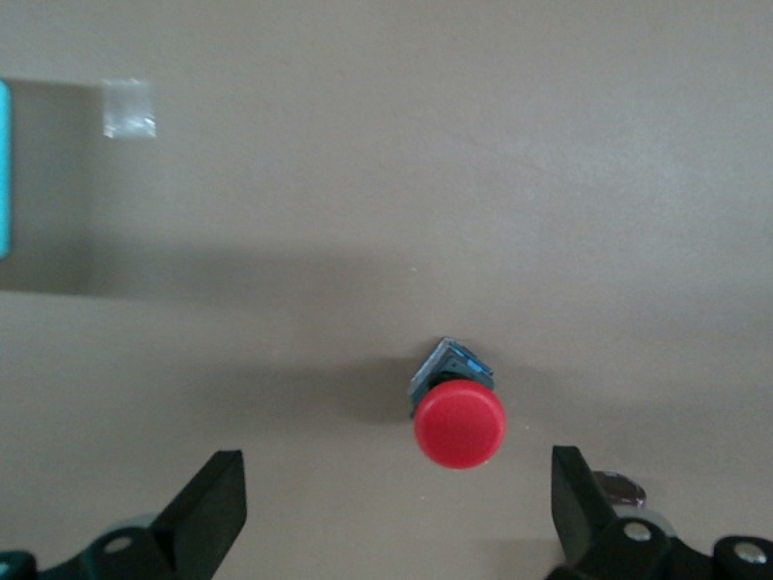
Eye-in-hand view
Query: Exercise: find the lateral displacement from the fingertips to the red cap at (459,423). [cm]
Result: Probably 2.1 cm right.
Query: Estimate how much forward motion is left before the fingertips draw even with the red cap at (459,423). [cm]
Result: Approximately 5.2 cm.
